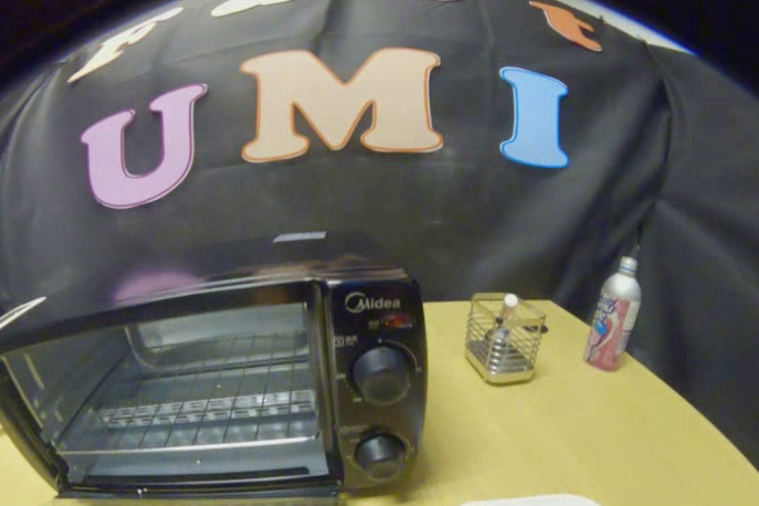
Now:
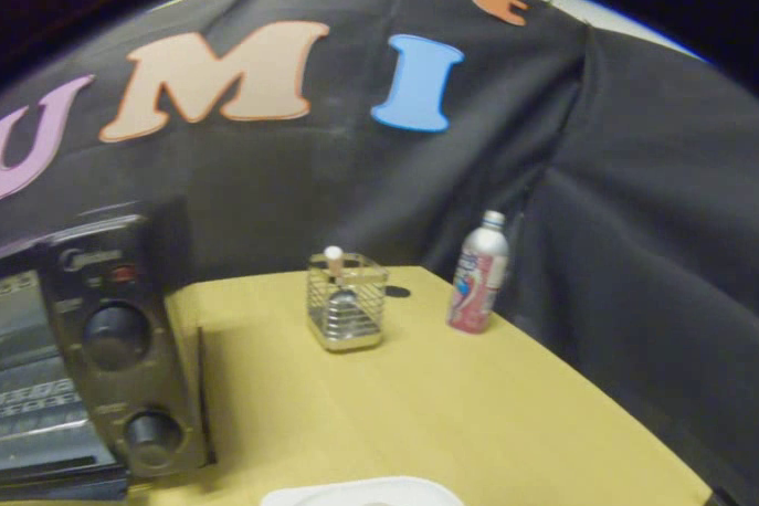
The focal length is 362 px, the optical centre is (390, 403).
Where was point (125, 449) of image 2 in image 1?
[351, 463]
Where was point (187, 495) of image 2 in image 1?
[384, 504]
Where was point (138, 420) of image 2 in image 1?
[373, 440]
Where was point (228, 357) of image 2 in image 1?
hidden
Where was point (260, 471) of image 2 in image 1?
[447, 486]
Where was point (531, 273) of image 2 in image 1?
[651, 309]
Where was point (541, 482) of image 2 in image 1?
[665, 504]
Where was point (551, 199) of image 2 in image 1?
[664, 234]
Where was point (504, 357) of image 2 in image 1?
[635, 394]
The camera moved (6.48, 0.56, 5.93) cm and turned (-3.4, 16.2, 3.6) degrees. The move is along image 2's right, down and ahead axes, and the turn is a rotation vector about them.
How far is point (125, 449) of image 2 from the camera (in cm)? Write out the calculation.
In image 1: (351, 463)
Lens distortion: too large to triangulate
Depth ≈ 17.7 cm
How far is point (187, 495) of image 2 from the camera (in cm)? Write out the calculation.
In image 1: (384, 504)
Lens distortion: too large to triangulate
Depth ≈ 21.6 cm
